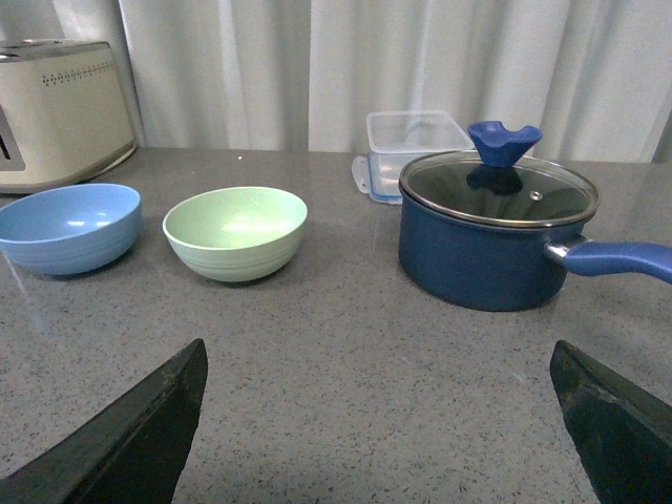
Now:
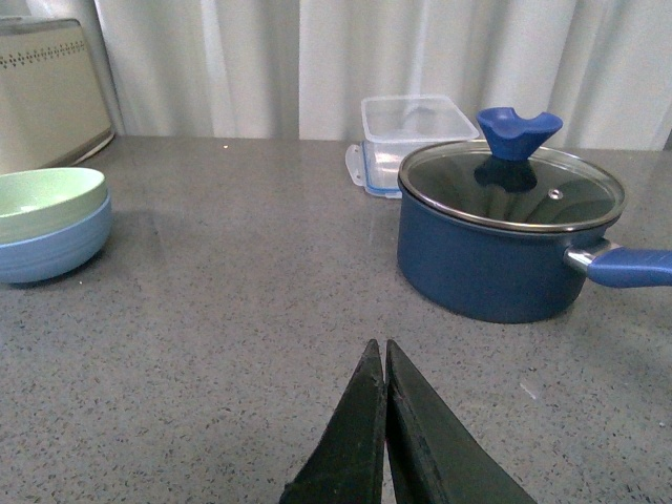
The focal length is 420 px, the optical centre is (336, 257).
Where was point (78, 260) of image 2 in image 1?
[113, 255]
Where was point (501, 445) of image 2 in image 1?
[486, 409]
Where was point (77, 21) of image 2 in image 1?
[107, 44]
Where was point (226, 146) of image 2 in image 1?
[240, 157]
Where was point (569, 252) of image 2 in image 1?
[548, 245]
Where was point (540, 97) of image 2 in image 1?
[533, 113]
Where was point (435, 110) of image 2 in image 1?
[435, 125]
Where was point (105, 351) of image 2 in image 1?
[140, 331]
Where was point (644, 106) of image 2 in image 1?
[631, 121]
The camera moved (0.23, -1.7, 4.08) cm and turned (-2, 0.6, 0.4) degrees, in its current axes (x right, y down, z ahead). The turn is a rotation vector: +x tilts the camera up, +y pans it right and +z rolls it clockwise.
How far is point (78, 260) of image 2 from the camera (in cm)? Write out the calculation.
In image 1: (113, 255)
Lens distortion: small
With the camera's turn undone = (113, 255) rotated by (2, -0.6, -0.4) degrees = (107, 242)
Disparity in x = 107 - 78 = 29 px
Pixels from centre = 107 - 336 = -229 px
Depth = (focal length * move right - pixels from centre * move ahead) / disparity = (420 * 0.23 - (-229) * 4.08) / 29 = (96.6 - (-934.32)) / 29 = 1030.92 / 29 = 35.5 cm
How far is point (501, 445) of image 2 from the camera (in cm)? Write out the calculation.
In image 1: (486, 409)
Lens distortion: small
With the camera's turn undone = (486, 409) rotated by (2, -0.6, -0.4) degrees = (480, 391)
Disparity in y = 391 - 445 = -54 px
Pixels from centre = 391 - 257 = 134 px
Depth = (focal length * move down - pixels from centre * move ahead) / disparity = (420 * (-1.7) - 134 * 4.08) / (-54) = (-714 - 546.72) / (-54) = -1260.72 / (-54) = 23.3 cm
